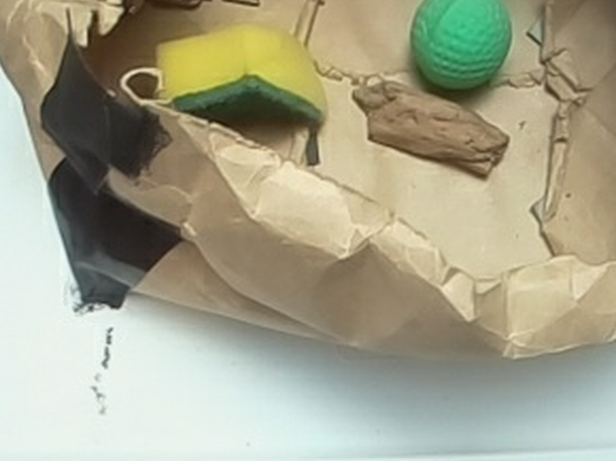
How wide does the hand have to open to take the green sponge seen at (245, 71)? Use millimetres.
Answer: I'd say 36 mm.
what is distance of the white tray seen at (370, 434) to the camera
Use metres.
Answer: Looks like 0.290 m.
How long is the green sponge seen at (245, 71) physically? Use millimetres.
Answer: Roughly 66 mm.
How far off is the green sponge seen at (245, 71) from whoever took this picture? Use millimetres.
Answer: 261 mm, roughly.
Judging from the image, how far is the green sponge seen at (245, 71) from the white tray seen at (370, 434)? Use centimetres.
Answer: approx 15.1 cm
